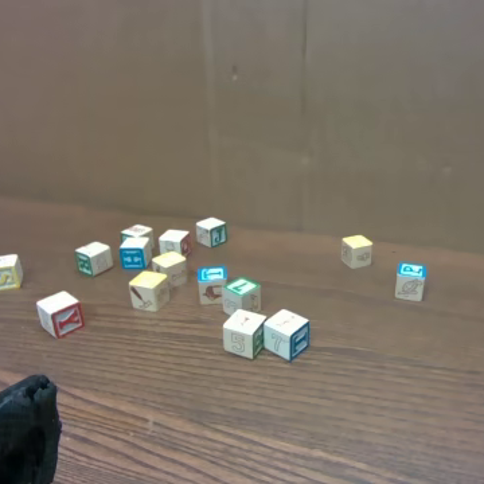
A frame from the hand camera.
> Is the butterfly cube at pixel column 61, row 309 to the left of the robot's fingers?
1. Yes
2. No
1.
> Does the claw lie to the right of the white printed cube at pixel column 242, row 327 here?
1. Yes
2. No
1.
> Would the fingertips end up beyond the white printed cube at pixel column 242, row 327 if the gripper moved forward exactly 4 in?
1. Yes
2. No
2.
